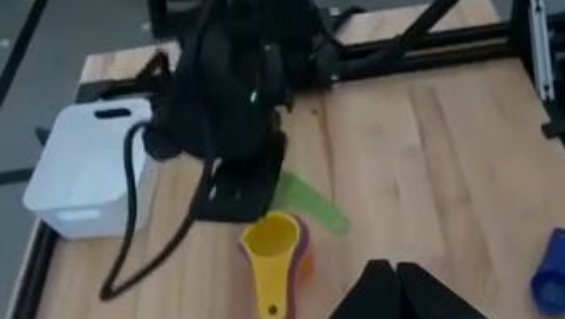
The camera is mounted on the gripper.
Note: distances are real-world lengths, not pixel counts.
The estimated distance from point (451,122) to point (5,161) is 1996mm.
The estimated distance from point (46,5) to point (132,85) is 2405mm.
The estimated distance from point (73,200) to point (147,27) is 2180mm.
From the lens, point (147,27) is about 2772mm away.
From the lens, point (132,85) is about 980mm away.
